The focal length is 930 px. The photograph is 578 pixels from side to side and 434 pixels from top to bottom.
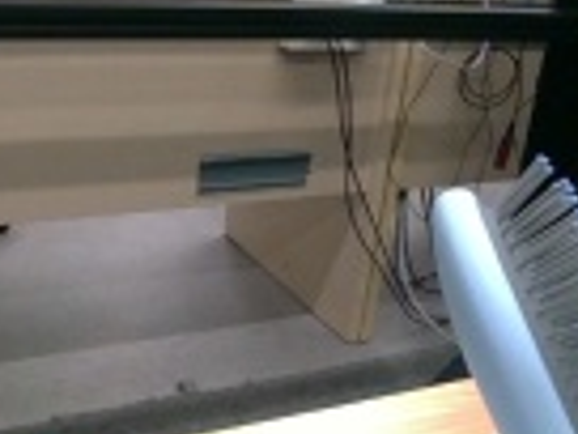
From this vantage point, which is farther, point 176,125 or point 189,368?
point 189,368

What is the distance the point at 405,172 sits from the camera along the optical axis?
173.6 cm

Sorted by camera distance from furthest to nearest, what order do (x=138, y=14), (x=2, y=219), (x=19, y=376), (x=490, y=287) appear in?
(x=19, y=376) > (x=2, y=219) > (x=138, y=14) > (x=490, y=287)

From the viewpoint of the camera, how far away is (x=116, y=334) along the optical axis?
1.767 meters

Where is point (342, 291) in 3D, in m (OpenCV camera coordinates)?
(0.104, 0.151, 1.837)

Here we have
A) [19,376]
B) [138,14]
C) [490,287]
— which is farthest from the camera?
[19,376]

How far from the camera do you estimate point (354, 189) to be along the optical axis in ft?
5.563

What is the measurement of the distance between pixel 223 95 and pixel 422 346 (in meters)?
0.695

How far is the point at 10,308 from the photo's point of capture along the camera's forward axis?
1810 millimetres

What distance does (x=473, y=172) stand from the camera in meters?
1.813

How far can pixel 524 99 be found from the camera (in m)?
1.792

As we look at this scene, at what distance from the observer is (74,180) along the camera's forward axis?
4.744 feet

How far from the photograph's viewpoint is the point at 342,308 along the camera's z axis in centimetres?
184.5

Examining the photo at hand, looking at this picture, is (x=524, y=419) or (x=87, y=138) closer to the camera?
(x=524, y=419)

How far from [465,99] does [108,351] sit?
806 millimetres

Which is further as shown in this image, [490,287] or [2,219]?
[2,219]

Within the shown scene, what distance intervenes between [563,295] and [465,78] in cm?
154.4

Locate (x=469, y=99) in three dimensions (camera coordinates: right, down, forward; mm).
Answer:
(329, -209, 1735)

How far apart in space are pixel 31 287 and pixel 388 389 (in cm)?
76.5

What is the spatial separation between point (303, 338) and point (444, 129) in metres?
0.487

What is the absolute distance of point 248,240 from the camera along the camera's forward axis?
216.7 centimetres

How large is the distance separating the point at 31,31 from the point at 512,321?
34.53 inches

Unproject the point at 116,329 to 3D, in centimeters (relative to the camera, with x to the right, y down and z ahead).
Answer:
(-33.7, 22.2, 177.9)
